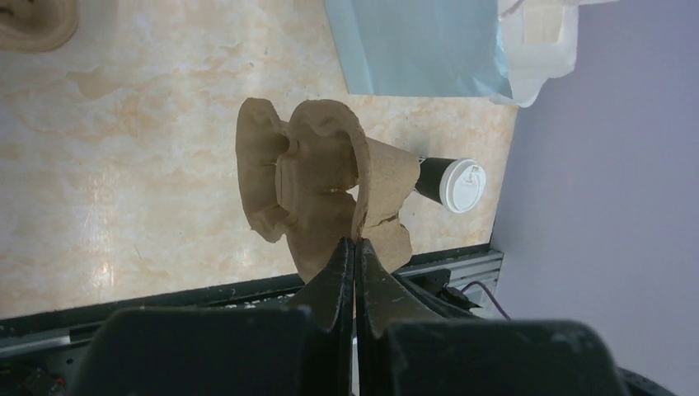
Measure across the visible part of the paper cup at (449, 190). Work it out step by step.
Actual size ≈ 7.8 cm
Edges: (446, 209), (454, 159)
Size in pixels = sqrt((454 - 446)^2 + (209 - 159)^2) = 51 px
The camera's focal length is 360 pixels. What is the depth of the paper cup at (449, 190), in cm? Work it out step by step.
Distance from the camera = focal length * actual size / size in pixels = 360 * 7.8 / 51 = 55.1 cm
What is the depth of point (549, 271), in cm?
82.5
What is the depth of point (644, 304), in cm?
68.2
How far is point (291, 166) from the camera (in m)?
0.19
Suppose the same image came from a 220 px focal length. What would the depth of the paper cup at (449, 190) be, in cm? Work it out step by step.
Distance from the camera = focal length * actual size / size in pixels = 220 * 7.8 / 51 = 33.6 cm
